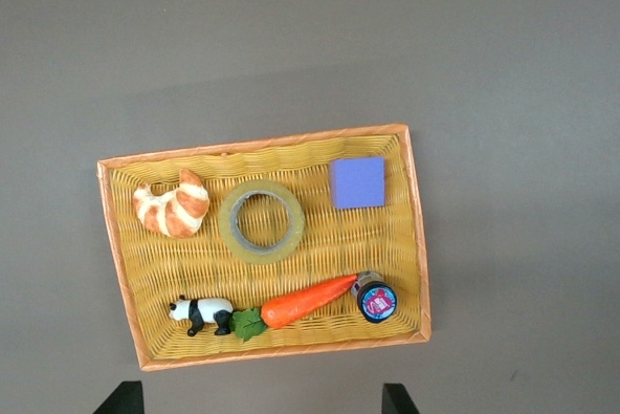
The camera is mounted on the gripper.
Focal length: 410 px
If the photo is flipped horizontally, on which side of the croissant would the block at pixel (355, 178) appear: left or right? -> left
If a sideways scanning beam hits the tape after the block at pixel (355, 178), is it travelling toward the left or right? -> left
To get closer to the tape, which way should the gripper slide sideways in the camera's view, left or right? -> left
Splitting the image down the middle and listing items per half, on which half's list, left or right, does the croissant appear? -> left
